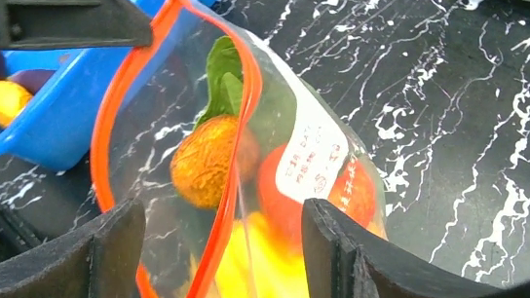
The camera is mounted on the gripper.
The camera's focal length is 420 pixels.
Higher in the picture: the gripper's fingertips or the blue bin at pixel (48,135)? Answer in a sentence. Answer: In the picture, the blue bin at pixel (48,135) appears higher than the gripper's fingertips.
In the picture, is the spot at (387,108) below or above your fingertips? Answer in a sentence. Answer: The spot at (387,108) appears above the fingertips in the picture.
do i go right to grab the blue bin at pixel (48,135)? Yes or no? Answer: no
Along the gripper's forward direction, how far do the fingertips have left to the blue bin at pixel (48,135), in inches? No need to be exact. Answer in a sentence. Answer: Ignoring sideways offset, the blue bin at pixel (48,135) is ahead of the fingertips along the gripper's pointing direction by 9 inches.
